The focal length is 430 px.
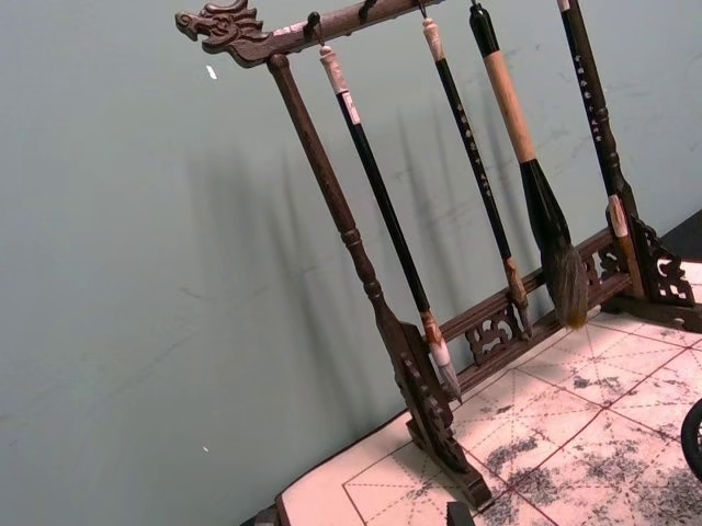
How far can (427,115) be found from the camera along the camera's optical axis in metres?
0.407

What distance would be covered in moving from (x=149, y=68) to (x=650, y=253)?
1.372 ft

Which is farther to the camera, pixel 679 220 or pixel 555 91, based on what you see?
pixel 679 220

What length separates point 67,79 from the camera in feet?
1.033

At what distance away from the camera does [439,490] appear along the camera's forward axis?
0.284 m

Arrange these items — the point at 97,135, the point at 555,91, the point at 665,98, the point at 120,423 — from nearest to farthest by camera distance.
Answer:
the point at 97,135 → the point at 120,423 → the point at 555,91 → the point at 665,98

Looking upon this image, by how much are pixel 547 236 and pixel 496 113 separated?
171 mm

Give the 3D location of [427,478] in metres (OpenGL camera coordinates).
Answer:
(0.051, -0.153, -0.296)

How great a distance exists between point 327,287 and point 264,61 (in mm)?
207

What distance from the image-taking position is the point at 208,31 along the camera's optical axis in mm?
253

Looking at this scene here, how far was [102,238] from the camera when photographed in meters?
0.339

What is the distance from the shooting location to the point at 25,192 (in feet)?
1.042

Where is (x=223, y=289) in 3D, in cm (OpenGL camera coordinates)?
(-11.3, -2.9, -37.5)

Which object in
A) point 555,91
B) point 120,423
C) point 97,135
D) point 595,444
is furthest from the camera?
point 555,91

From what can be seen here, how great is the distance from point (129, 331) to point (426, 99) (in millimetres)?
332

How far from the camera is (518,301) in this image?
1.060 ft

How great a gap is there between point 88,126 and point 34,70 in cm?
4.8

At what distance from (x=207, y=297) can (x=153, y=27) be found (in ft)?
0.712

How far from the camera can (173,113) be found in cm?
34.2

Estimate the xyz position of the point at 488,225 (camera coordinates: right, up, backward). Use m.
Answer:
(0.139, 0.032, -0.443)

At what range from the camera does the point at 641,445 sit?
0.848 feet

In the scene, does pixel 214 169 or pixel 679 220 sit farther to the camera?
pixel 679 220

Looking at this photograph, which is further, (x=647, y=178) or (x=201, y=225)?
(x=647, y=178)
